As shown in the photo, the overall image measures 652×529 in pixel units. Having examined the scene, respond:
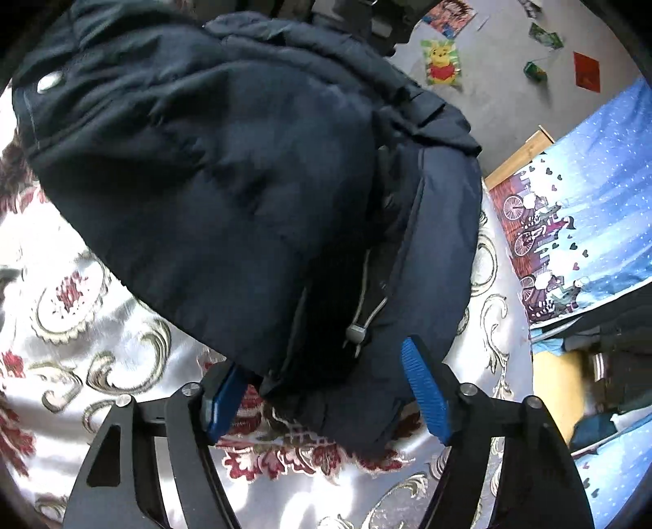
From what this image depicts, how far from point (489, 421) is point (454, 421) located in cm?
1.1

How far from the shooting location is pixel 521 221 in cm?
75.6

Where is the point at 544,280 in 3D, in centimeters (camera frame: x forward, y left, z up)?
(59.1, -70.4, -1.7)

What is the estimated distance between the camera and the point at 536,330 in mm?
602

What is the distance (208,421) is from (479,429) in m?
0.076

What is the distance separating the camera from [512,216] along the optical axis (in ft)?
2.622

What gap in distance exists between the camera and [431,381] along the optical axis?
75mm

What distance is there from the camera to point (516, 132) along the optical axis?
1419mm

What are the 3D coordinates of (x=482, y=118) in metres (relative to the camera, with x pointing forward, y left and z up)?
(1.462, -1.260, 1.282)

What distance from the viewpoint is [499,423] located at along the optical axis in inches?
2.06

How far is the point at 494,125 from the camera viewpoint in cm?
146.5

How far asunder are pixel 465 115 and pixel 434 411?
2.246m

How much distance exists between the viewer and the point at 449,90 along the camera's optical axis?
1.378 metres

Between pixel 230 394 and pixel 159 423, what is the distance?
2.7cm

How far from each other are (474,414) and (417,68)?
2.112 meters

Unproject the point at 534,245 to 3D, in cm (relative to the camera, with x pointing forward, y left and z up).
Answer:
(67.0, -74.0, 10.7)

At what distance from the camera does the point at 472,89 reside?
1.291m
